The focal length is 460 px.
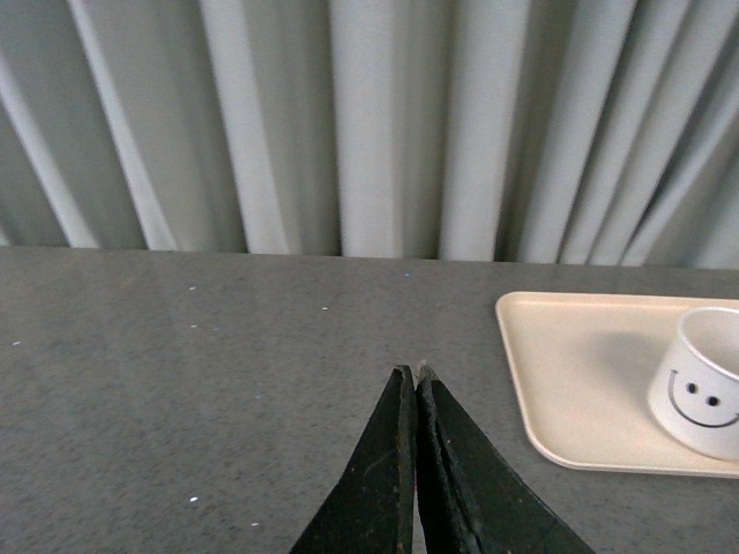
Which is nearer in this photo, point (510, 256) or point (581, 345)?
point (581, 345)

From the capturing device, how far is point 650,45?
436mm

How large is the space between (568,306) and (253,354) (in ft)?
1.169

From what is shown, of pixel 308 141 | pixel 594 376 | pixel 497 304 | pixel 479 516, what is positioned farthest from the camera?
pixel 308 141

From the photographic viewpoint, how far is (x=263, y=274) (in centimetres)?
59.9

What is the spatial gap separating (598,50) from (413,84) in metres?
0.184

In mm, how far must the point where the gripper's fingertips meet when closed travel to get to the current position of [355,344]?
376

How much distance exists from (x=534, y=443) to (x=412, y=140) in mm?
355

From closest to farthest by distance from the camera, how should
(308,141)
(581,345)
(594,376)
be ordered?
(594,376) → (581,345) → (308,141)

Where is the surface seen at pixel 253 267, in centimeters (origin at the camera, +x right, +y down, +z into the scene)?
(-15.3, -2.2, 61.4)

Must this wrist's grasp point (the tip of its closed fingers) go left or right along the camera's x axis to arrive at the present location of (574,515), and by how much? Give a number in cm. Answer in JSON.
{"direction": "right", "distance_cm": 13.5}

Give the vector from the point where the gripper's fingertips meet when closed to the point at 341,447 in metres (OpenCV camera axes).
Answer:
(-0.031, 0.109, 0.264)

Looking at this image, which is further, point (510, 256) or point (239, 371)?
point (510, 256)

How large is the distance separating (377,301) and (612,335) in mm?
258

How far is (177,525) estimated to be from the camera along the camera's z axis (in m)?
0.310

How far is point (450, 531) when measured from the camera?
0.069 m

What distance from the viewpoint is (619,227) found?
57.0 cm

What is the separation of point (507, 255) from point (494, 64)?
10.64 inches

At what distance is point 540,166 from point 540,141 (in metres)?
0.030

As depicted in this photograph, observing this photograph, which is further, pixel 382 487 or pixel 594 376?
pixel 594 376

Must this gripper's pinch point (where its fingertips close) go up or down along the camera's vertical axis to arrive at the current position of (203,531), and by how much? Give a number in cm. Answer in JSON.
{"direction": "down", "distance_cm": 14.5}

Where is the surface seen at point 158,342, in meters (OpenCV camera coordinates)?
(-0.218, 0.061, 0.477)

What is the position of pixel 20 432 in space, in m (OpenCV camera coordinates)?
(-0.288, 0.123, 0.378)

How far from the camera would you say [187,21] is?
0.487 metres

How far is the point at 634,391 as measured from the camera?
419 millimetres

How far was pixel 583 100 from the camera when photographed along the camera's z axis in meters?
0.476

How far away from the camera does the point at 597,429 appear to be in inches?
14.96
